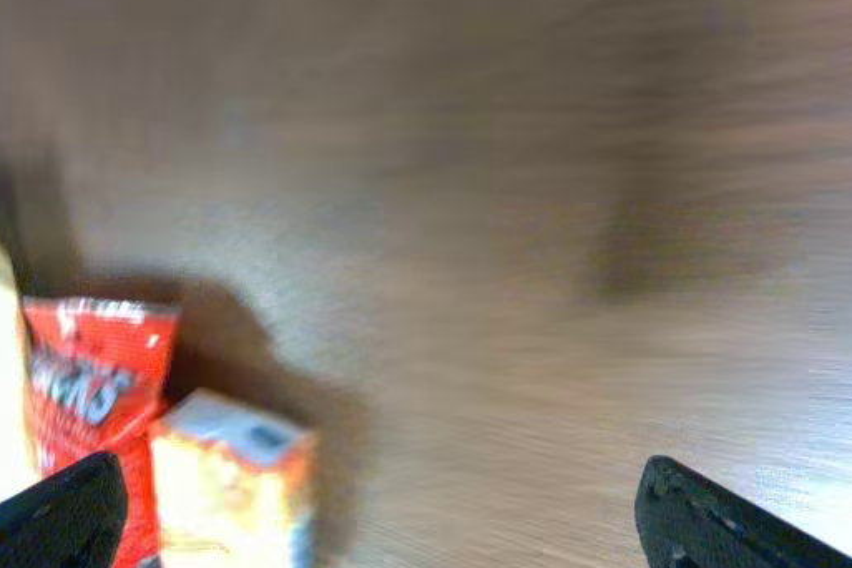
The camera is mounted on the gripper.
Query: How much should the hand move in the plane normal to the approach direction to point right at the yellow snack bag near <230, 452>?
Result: It's 0.046 m to the left and 0.045 m down.
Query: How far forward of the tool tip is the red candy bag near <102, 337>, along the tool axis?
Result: Approx. 0.102 m.
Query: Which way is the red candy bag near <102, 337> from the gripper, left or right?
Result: Left, I think.
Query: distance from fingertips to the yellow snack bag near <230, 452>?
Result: About 0.086 m.
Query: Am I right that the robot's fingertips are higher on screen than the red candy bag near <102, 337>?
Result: No.
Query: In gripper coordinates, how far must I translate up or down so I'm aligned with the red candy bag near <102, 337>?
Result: The TCP, moving up or down in the gripper's frame to center on the red candy bag near <102, 337>, needs to go 0.030 m down.
